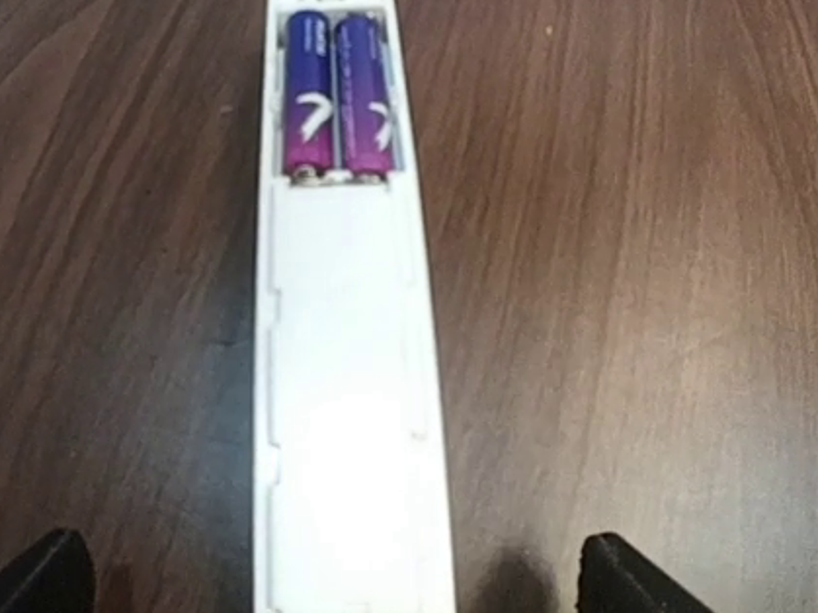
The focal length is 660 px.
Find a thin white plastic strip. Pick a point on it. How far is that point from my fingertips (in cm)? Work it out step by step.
Where the fingertips would meet: at (334, 574), depth ≈ 9.3 cm
Thin white plastic strip: at (352, 492), depth ≈ 9.2 cm
Ahead = object depth - fingertip depth = 9.2 - 9.3 = -0.1 cm
Right of the fingertips ≈ 0.3 cm
Down from the fingertips ≈ -1.5 cm
Straight-line distance = √(ahead² + right² + down²) = √((-0.1)² + 0.3² + (-1.5)²) = 1.5 cm
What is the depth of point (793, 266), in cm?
13.0
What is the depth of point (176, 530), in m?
0.11
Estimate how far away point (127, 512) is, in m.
0.11
